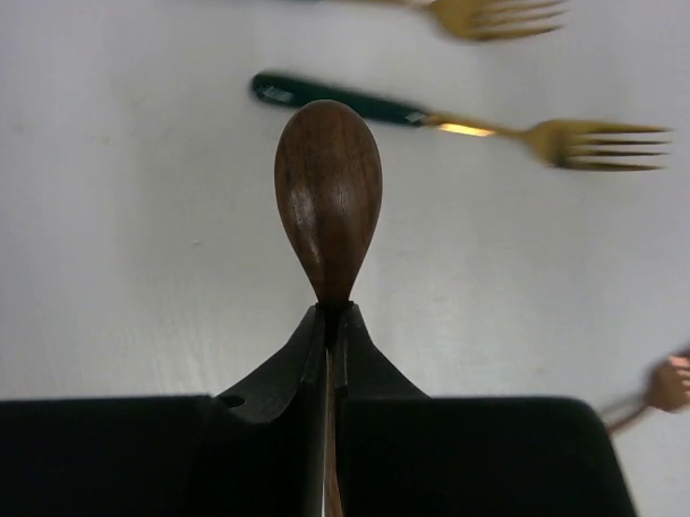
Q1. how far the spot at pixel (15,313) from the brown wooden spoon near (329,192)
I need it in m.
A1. 0.194

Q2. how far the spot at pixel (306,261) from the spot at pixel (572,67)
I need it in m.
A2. 0.182

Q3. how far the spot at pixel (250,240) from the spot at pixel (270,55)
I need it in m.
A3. 0.091

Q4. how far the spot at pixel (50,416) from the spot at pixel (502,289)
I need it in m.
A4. 0.215

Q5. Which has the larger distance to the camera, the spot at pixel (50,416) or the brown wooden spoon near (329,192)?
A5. brown wooden spoon near (329,192)

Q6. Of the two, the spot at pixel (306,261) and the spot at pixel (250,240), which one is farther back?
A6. spot at pixel (250,240)

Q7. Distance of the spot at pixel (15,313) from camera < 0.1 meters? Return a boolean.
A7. false

